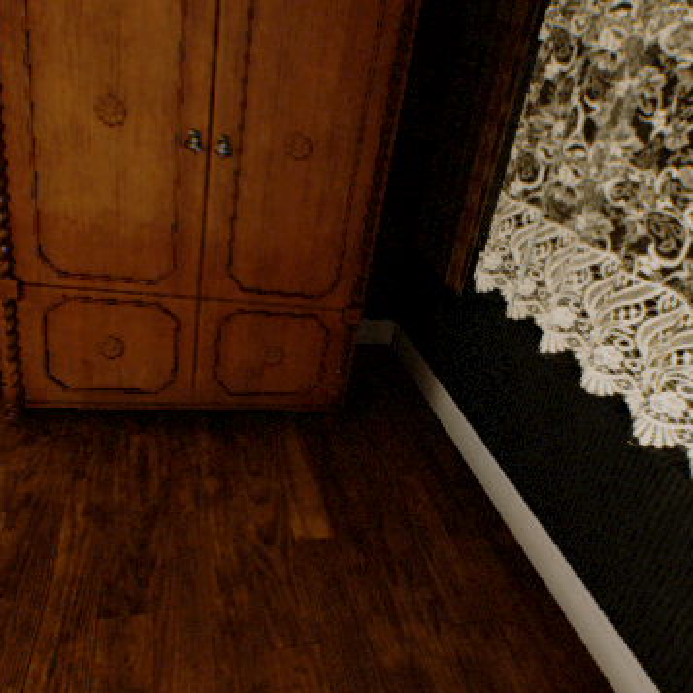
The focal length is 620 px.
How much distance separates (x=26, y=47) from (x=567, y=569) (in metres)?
2.50

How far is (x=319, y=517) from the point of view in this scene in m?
2.46

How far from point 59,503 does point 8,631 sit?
0.55m

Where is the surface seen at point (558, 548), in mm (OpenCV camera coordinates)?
(806, 772, 2222)

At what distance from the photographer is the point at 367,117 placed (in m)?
2.51

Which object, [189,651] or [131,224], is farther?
[131,224]

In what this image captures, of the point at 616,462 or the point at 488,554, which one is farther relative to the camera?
the point at 488,554

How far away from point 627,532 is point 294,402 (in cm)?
166

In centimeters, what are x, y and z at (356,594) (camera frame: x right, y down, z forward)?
(4, 86, 212)

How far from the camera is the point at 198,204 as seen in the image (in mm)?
2525

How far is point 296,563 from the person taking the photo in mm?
2218

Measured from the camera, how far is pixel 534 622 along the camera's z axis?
209cm

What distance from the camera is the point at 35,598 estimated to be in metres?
1.98

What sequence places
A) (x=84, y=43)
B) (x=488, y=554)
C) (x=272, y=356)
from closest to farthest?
(x=84, y=43), (x=488, y=554), (x=272, y=356)

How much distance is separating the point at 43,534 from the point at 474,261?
7.31 feet

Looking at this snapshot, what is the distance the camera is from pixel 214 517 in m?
2.39

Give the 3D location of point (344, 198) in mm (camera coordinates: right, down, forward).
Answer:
(11, -597, 2631)

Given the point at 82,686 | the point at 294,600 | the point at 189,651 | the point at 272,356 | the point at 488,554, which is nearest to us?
the point at 82,686

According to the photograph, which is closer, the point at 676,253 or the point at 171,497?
the point at 171,497

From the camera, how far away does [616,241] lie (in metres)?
11.5

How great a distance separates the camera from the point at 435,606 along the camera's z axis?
2108 mm

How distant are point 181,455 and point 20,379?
66cm

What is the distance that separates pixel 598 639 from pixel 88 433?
2149 mm
